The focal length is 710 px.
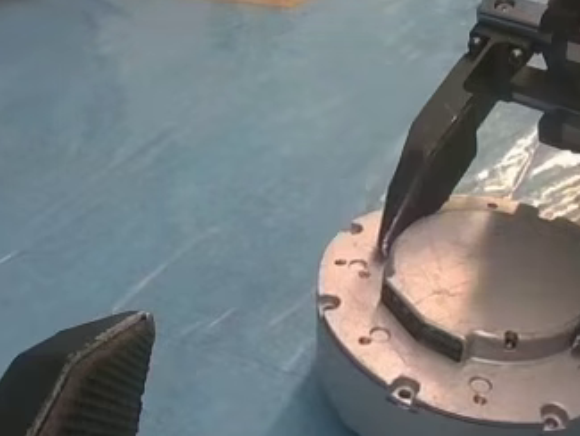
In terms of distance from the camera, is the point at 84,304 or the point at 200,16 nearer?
the point at 84,304

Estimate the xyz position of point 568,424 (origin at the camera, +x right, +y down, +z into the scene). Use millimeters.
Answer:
(64, 47, 155)

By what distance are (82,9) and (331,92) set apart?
255 millimetres

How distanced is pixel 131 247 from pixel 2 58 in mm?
258

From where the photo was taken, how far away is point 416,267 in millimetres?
194

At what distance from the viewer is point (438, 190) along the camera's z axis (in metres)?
0.219

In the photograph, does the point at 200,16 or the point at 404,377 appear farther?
the point at 200,16

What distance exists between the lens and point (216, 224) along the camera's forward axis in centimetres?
29.9

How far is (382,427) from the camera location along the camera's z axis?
0.177 meters

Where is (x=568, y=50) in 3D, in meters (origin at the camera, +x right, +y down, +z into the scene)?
(0.080, -0.048, 0.202)

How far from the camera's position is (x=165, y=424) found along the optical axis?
210mm

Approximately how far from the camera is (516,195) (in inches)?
12.47

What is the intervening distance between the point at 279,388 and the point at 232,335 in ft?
0.097

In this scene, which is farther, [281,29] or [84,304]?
[281,29]

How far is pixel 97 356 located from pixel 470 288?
12.5 cm

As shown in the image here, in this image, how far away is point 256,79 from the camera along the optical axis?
1.427ft

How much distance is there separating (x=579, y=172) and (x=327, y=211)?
0.417ft

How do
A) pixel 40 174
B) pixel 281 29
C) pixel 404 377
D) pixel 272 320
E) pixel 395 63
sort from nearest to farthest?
1. pixel 404 377
2. pixel 272 320
3. pixel 40 174
4. pixel 395 63
5. pixel 281 29

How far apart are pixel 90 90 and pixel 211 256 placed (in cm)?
19.4

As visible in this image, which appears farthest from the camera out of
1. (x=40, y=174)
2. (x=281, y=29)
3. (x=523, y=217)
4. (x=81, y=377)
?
(x=281, y=29)

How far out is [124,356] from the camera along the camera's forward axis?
3.59 inches

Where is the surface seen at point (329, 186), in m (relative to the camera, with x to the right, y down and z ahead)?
(0.018, -0.014, 0.324)

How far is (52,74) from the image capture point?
0.452 m
